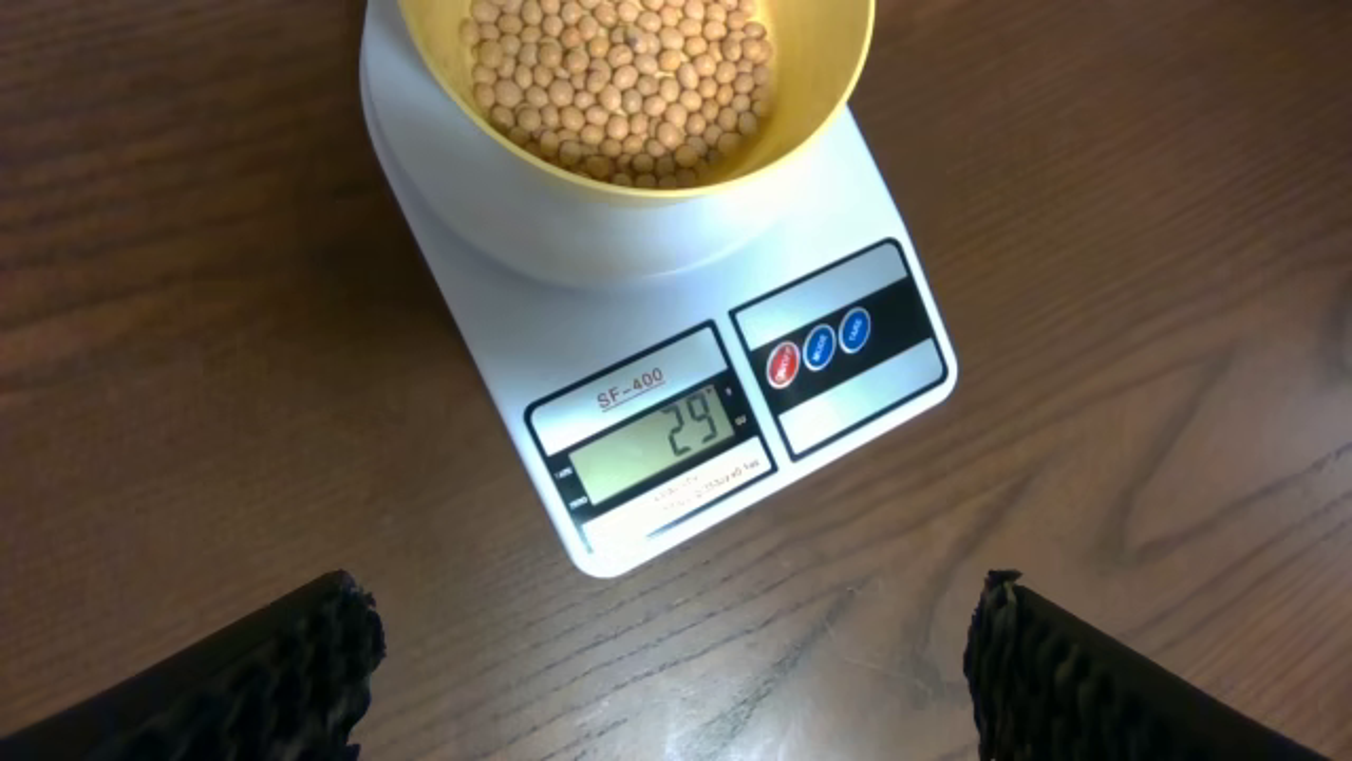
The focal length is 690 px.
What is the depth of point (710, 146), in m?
0.207
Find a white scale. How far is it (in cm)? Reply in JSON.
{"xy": [706, 337], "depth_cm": 22.6}
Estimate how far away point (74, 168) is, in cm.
21.4
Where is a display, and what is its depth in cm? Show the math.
Location: (683, 425)
Edges: (582, 479), (721, 408)
Size in the image = √((721 - 582)² + (479 - 408)²) = 156 px
Real size ≈ 5.1 cm
Depth = focal length · real size / size in the image = 690 · 5.1 / 156 = 22.6 cm
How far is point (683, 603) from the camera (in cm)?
23.9
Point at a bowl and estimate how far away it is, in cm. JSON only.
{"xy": [805, 72], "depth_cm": 19.9}
